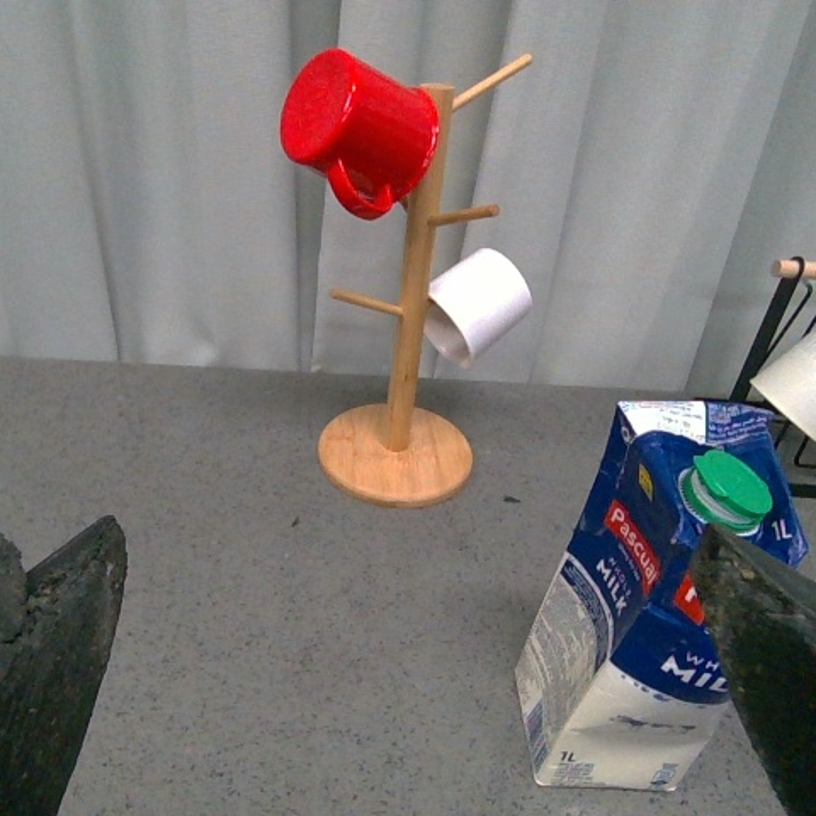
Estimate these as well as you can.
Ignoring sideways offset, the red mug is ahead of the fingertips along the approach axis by 32 centimetres.
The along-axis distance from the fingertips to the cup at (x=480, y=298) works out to 39 centimetres.
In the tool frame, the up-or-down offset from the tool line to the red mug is 2 centimetres up.
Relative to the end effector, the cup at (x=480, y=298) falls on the right.
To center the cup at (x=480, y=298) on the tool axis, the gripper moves 9 centimetres right and 10 centimetres down.
